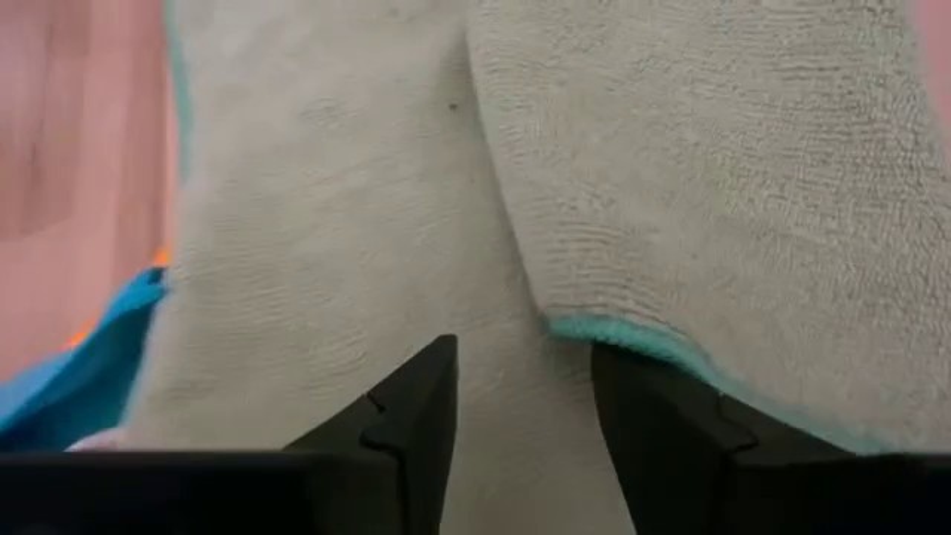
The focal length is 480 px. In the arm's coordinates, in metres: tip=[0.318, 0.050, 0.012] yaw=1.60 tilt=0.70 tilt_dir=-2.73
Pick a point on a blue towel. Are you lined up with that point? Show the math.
Blue towel: pixel (78, 409)
Going straight down, the gripper lands at: (539, 359)
Offset right in the picture: about -0.146 m
Offset up in the picture: about -0.014 m
Picture right, in the arm's axes = (cos(yaw), sin(yaw)) = (cos(1.60), sin(1.60)) = (-0.029, 1.000)
Picture up, in the arm's axes = (-sin(yaw), cos(yaw)) = (-1.000, -0.029)
Move = offset right * picture right + offset up * picture up = -0.146 * (-0.029, 1.000) + (-0.014) * (-1.000, -0.029) = (0.018, -0.146) m
Goal = tip + move = (0.318, 0.050) + (0.018, -0.146) = (0.336, -0.096) m
Length of the move = sqrt(0.018^2 + (-0.146)^2) = 0.147 m
Lined up (within 0.02 m)? 0.147 >= 0.02, so no
